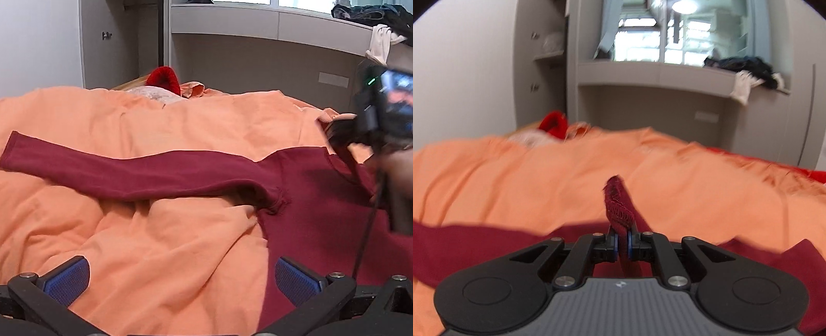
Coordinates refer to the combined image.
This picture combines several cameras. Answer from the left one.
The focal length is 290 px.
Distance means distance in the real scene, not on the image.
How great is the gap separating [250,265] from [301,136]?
1.526ft

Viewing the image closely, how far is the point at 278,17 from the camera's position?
5.374 feet

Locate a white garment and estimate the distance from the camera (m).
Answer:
[381,42], 1.444 m

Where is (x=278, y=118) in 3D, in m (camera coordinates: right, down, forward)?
(0.188, -0.131, 0.730)

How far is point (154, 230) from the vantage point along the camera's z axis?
0.341 meters

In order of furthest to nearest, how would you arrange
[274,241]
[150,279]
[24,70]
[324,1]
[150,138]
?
[324,1] → [24,70] → [150,138] → [274,241] → [150,279]

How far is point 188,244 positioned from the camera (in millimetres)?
280

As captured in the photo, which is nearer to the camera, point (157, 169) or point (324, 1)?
point (157, 169)

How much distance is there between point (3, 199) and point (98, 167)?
160 millimetres

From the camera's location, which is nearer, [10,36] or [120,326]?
[120,326]

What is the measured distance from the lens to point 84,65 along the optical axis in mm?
1808

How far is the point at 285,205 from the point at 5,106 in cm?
62.2

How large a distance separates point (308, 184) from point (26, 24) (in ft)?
5.462

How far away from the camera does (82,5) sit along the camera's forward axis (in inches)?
63.62

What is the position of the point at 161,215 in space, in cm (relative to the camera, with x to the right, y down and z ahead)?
(-5.6, 5.9, 35.5)

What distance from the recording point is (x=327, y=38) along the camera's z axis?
5.290 ft

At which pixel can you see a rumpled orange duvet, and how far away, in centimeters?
(109,232), 34.3 centimeters

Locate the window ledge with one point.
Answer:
(255, 16)

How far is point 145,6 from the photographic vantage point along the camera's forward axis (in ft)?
7.239

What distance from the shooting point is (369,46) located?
1534mm
